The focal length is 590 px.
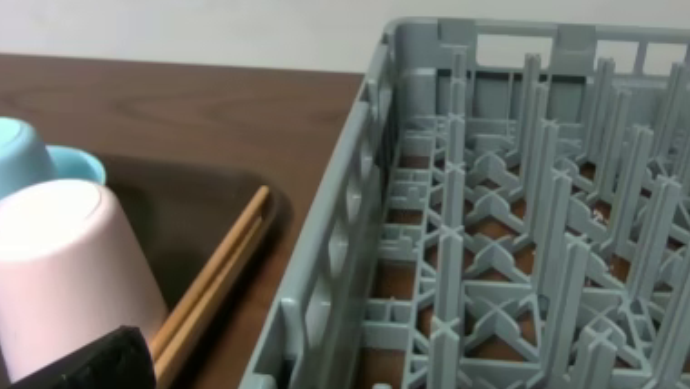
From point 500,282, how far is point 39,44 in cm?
59.5

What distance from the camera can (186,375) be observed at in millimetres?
309

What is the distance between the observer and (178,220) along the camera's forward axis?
41.5 centimetres

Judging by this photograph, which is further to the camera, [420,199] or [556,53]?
[556,53]

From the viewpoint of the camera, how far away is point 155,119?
54.5 cm

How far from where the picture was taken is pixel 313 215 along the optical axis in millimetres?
245

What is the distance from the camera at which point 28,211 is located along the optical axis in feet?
0.924

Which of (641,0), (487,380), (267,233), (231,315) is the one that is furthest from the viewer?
(641,0)

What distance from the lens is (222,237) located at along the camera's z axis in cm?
39.7

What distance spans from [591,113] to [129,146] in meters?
0.372

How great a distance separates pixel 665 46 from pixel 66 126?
1.718ft

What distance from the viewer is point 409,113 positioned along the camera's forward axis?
0.475 meters

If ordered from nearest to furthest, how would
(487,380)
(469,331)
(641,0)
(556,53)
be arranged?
(487,380) → (469,331) → (556,53) → (641,0)

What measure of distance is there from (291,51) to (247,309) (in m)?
0.353

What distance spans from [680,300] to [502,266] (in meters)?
0.109

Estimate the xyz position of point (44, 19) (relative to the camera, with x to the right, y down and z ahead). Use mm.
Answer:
(-318, -189, 671)

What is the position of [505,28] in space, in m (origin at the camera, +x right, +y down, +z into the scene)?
(0.127, -0.131, 0.445)

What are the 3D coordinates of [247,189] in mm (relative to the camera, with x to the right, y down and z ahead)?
(-67, -4, 435)

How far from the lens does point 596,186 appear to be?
409mm

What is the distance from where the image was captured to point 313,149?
0.490m

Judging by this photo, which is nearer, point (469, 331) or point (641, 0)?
point (469, 331)

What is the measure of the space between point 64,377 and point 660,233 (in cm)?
28.3

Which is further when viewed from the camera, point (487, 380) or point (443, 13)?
point (443, 13)
